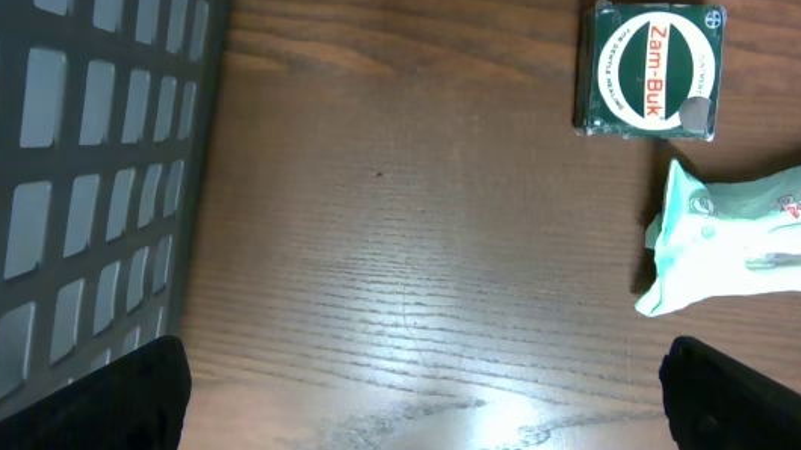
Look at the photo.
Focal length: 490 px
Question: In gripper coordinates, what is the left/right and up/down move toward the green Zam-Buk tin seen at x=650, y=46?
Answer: You'd move 0.109 m right and 0.033 m up.

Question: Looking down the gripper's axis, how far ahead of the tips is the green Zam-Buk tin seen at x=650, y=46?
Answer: The green Zam-Buk tin is 0.169 m ahead.

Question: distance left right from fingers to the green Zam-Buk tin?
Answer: 0.109 m right.

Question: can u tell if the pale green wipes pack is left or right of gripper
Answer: I'd say right.

